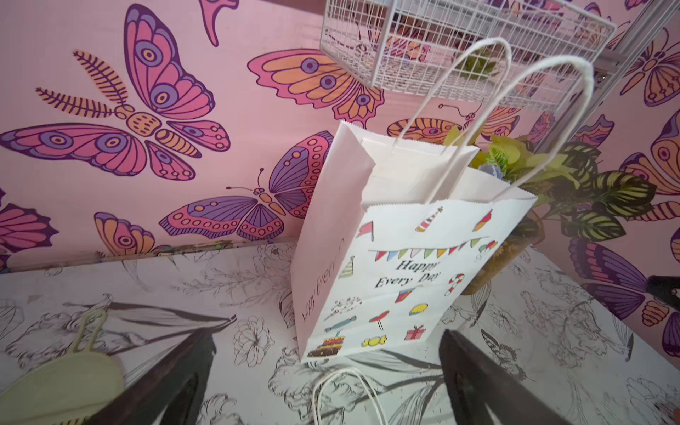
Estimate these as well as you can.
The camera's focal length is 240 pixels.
- camera-to-bag at 409,219 distance: 0.193 m
- L/R of the bag at 409,219 w.r.t. gripper: Right
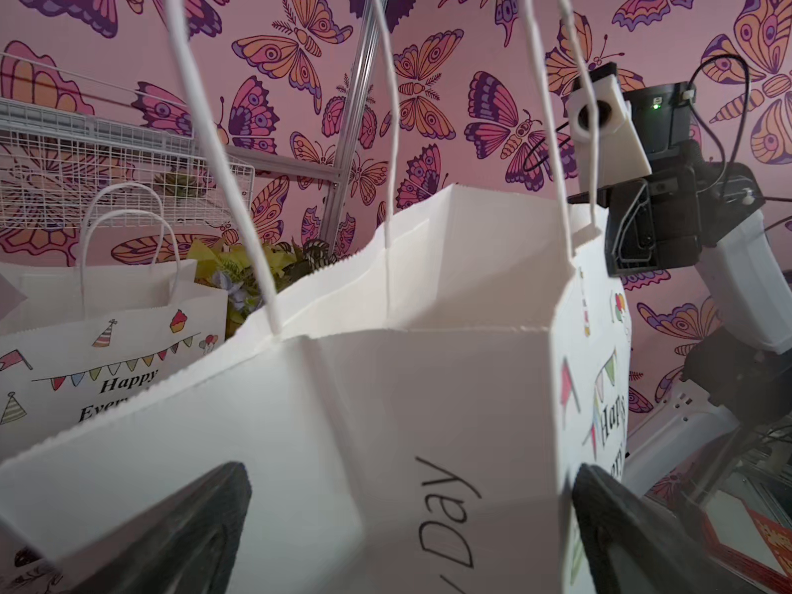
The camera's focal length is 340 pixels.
- camera-to-bag at 76,350 distance: 0.304 m
- L/R of the bag at 76,350 w.r.t. gripper: Left
